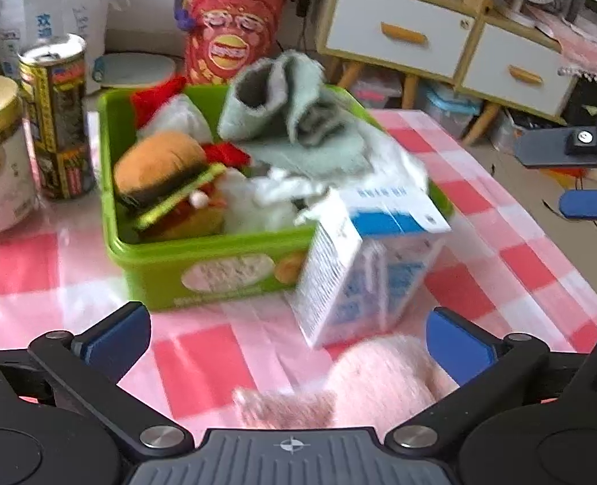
- tall can position in the image: (57,111)
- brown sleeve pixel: Brown sleeve not visible
- measured depth of the green bin at (212,278): 0.27 m
- nearest to cam (point (116,118)|the grey-green cloth at (287,111)): The grey-green cloth at (287,111)
- depth of point (418,239): 0.23 m
